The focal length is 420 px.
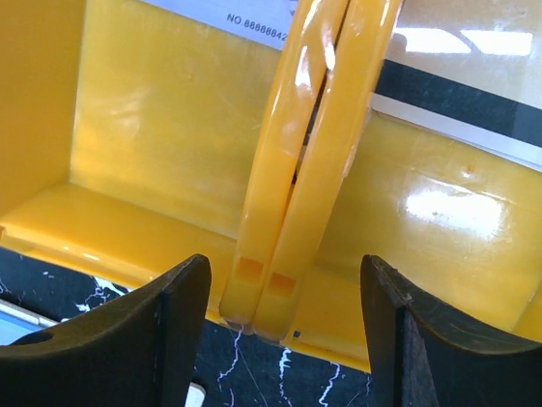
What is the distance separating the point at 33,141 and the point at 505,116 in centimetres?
18.8

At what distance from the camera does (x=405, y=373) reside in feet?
0.28

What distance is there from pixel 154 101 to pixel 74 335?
12.8cm

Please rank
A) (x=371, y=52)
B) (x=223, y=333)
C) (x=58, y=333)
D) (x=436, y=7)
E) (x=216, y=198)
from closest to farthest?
(x=58, y=333), (x=371, y=52), (x=436, y=7), (x=216, y=198), (x=223, y=333)

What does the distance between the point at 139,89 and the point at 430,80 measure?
120mm

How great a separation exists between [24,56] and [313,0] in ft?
0.39

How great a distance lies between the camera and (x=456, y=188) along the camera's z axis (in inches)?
6.58

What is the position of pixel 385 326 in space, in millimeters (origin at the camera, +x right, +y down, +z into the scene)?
(29, 31, 103)

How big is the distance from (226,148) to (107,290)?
0.10m

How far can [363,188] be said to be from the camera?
0.572 feet

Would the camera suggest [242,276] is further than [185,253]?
No

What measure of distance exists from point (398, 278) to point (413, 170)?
0.230 ft

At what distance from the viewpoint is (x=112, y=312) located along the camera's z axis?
93mm

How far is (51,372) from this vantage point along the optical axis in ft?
0.19

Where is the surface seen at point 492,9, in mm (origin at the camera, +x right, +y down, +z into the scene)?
(79, -69, 144)

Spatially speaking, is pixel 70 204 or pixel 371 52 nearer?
pixel 371 52

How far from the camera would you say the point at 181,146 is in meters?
0.19

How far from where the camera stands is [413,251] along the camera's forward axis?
7.03 inches

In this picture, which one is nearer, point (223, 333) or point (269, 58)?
point (269, 58)

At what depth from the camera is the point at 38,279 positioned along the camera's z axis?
23.4 centimetres

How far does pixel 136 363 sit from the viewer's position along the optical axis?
0.09 m

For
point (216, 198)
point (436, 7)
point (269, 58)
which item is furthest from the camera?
point (216, 198)

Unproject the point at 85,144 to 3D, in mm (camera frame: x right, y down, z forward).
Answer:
(-83, -26, 197)
